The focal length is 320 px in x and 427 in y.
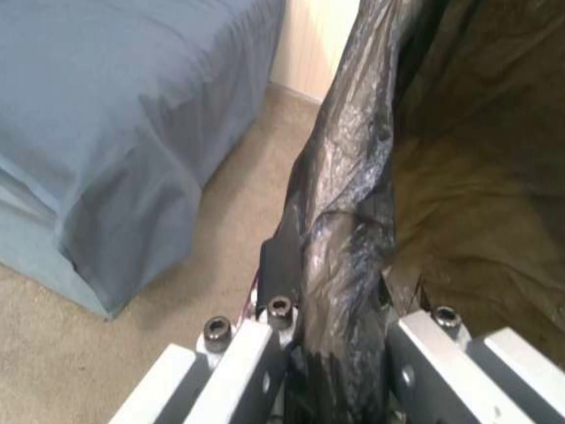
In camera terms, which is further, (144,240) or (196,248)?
(196,248)

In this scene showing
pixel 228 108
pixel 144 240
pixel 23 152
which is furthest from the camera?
pixel 228 108

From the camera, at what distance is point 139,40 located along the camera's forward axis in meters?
0.432

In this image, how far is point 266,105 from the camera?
96.6 centimetres

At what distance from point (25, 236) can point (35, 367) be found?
0.139 m

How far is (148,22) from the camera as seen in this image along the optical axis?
469 mm

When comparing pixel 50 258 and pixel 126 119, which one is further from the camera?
pixel 50 258

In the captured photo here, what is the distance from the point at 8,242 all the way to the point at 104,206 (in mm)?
264

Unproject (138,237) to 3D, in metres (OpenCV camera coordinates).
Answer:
(-0.170, 0.023, 0.381)

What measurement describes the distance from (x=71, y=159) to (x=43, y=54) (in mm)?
133

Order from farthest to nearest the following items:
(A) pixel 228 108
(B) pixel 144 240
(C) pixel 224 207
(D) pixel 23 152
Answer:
(C) pixel 224 207 > (A) pixel 228 108 > (B) pixel 144 240 > (D) pixel 23 152

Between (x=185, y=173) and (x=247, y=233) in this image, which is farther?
(x=247, y=233)

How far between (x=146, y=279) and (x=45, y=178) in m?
0.159

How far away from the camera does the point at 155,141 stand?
37.5 centimetres

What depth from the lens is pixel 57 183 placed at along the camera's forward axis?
301mm

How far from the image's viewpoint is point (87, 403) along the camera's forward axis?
43.3 cm

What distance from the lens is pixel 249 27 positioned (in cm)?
62.4

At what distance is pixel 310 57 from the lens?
3.173 feet

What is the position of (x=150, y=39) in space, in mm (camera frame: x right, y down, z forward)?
(-181, -176, 442)

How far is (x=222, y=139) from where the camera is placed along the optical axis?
56.4cm

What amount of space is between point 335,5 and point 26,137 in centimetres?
78.0

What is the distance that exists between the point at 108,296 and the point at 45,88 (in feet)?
0.605

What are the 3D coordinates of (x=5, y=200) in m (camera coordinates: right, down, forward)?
(-0.322, -0.010, 0.372)
